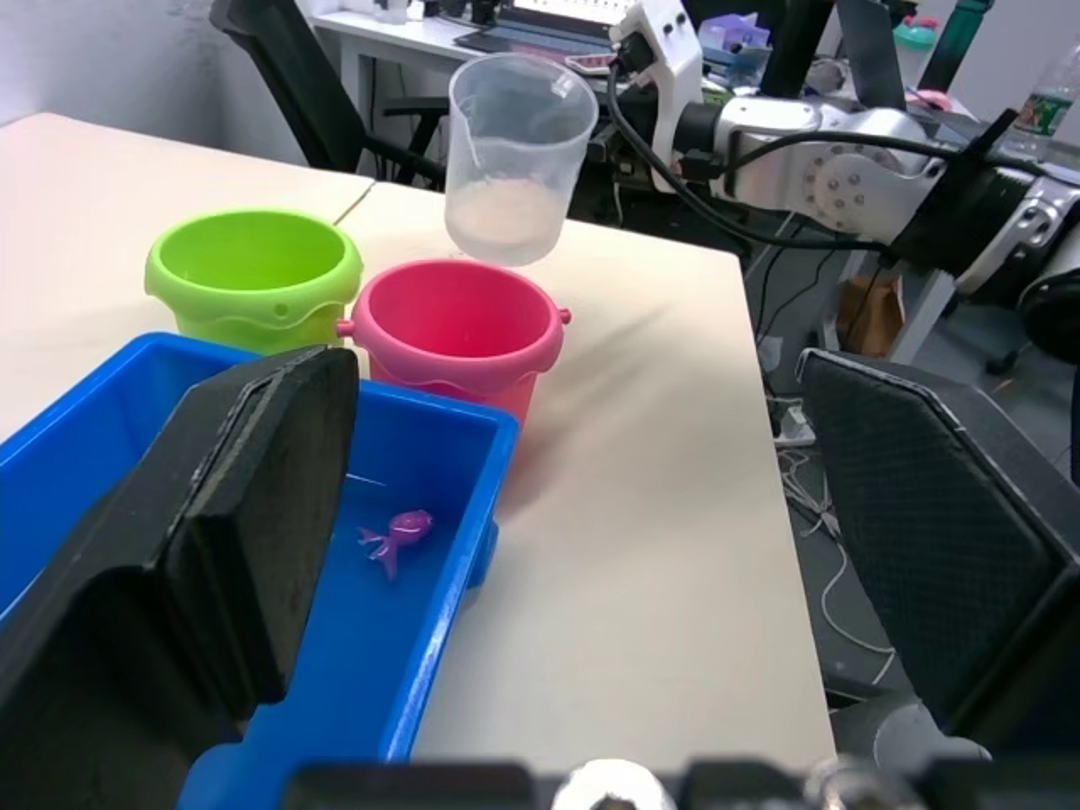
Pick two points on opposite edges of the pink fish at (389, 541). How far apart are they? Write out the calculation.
True size ≈ 3.1 cm
Endpoints: (372, 559), (421, 510)
Size in pixels = √((421 − 372)² + (559 − 510)²) = 69 px
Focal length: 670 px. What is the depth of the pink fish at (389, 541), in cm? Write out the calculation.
Depth = focal length × true size / size in pixels = 670 × 3.1 / 69 = 30.1 cm
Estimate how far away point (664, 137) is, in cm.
37.9
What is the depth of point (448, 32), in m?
1.25
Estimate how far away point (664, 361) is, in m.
0.46
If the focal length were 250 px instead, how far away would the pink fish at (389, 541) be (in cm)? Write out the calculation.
Depth = focal length × true size / size in pixels = 250 × 3.1 / 69 = 11.2 cm
